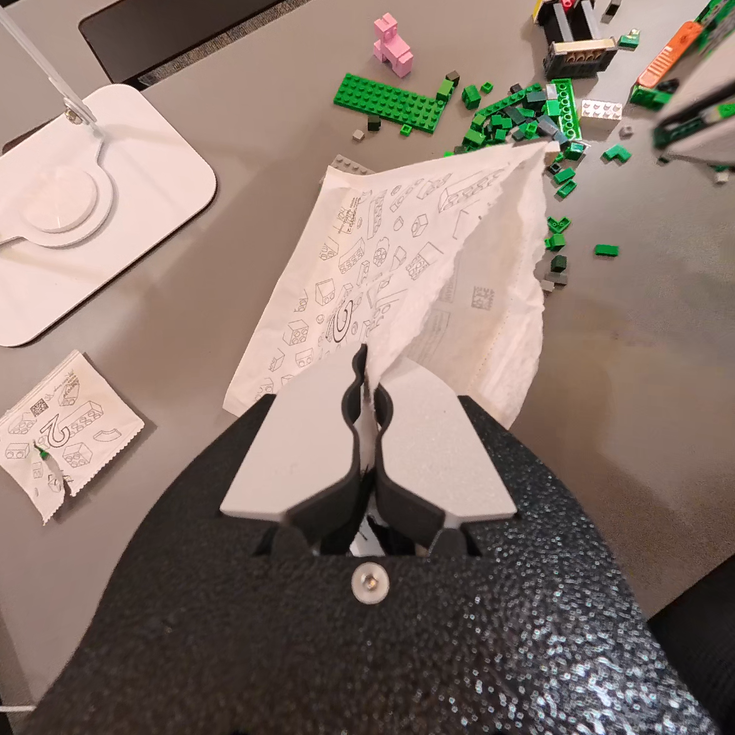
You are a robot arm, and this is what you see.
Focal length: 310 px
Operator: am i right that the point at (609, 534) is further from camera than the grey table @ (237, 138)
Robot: no
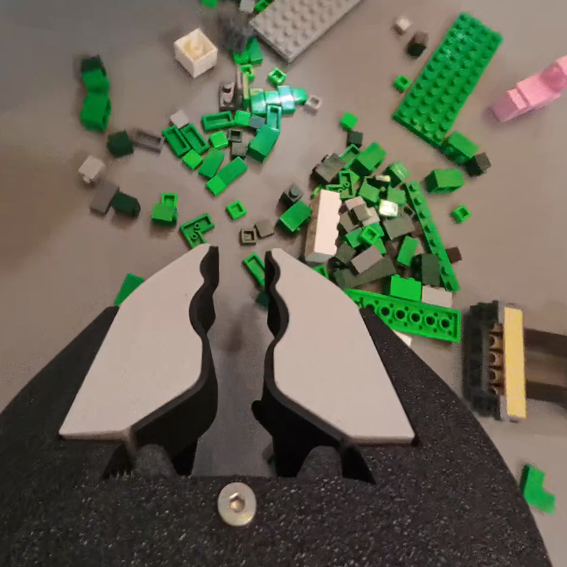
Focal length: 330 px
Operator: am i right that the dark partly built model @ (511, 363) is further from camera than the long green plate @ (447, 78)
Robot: no
